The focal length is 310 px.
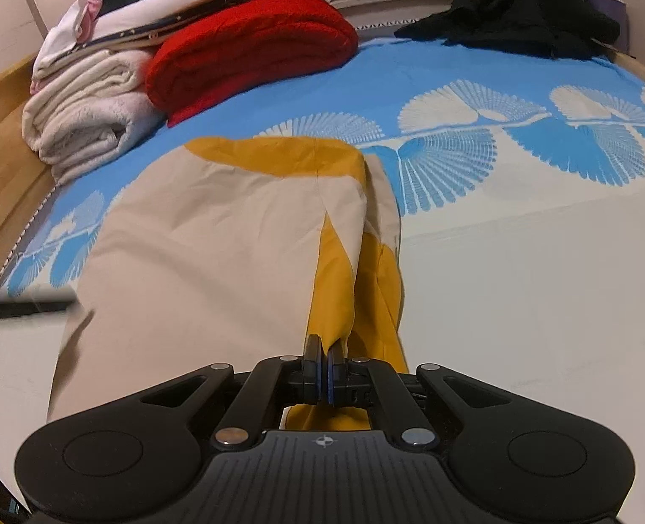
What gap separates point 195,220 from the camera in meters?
0.260

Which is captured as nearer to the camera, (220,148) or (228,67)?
(220,148)

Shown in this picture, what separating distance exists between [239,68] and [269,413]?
2.740 feet

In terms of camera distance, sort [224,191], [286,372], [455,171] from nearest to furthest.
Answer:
[286,372], [224,191], [455,171]

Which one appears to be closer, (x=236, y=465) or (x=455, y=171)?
(x=236, y=465)

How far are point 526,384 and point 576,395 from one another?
0.043 meters

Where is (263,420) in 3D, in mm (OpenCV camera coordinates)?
(-13, 35, 63)

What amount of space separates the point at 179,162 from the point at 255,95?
507 mm

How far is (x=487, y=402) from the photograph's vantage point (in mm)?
67

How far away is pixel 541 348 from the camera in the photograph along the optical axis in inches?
7.23

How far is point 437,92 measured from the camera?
1.554ft

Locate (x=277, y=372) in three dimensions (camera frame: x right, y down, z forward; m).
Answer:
(-0.013, 0.033, 0.088)

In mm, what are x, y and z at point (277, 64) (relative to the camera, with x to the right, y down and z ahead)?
(-115, -500, 682)

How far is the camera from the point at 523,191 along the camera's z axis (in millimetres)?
282

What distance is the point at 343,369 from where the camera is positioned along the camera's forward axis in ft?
0.337

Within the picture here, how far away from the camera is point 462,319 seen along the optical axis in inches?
8.60

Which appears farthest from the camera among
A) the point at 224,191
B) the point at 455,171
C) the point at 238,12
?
the point at 238,12

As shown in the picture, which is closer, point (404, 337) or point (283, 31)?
point (404, 337)

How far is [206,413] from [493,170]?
0.363 m

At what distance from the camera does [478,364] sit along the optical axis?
0.192 metres

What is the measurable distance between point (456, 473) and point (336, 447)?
0.077 ft

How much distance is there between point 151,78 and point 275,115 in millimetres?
410

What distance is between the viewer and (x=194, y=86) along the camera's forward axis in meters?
0.700
